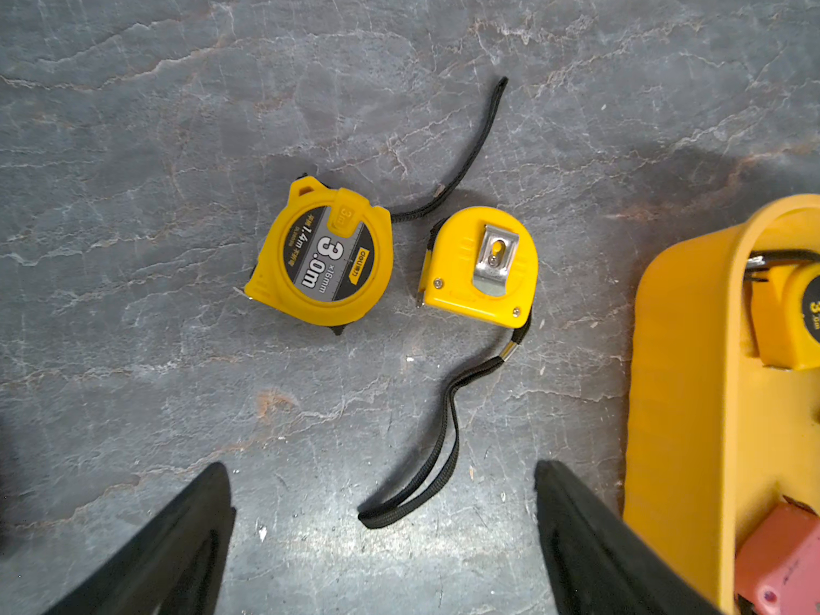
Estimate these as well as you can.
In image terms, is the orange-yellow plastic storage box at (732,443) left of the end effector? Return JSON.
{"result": false}
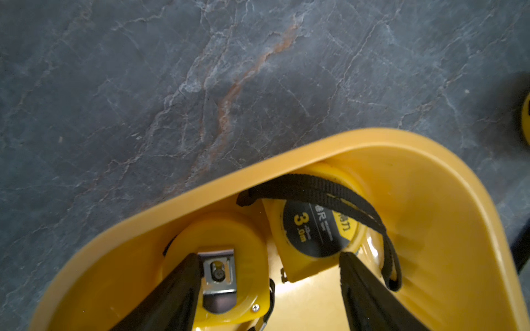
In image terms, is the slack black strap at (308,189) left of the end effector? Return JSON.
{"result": false}
